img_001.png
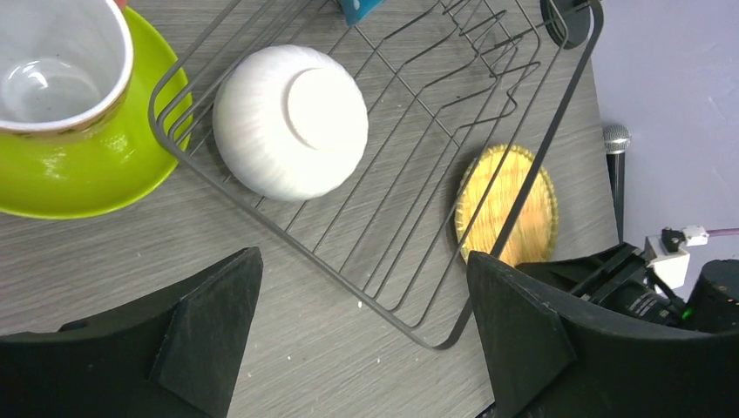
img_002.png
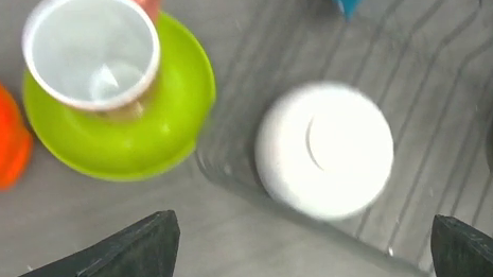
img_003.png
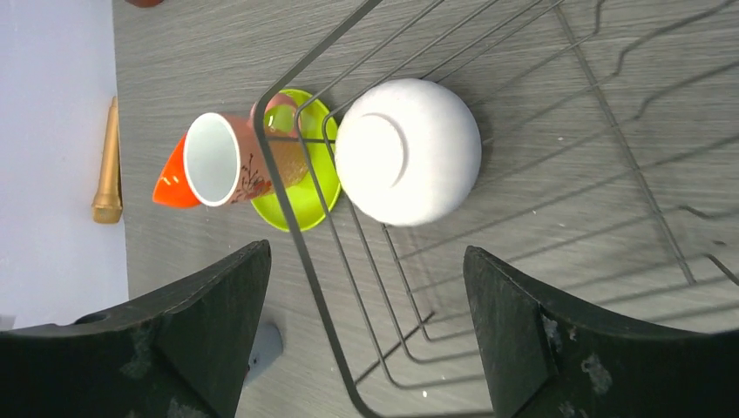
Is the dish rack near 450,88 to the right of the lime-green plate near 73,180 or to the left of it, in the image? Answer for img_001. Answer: Right.
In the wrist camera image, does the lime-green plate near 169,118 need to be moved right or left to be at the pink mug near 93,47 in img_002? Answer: Left.
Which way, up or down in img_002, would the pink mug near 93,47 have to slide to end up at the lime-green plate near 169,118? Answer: Down.
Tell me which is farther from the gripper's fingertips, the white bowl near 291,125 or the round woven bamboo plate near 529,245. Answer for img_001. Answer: The round woven bamboo plate.
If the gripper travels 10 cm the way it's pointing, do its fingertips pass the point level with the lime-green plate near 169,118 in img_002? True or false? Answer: False.
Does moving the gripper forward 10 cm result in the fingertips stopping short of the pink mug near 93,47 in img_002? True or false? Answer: True.
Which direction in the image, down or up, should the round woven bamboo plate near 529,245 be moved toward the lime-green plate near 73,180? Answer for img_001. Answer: Up.
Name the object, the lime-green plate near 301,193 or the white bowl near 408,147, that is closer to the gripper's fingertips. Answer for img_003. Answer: The white bowl.
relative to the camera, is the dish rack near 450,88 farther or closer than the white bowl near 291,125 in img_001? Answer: Farther.
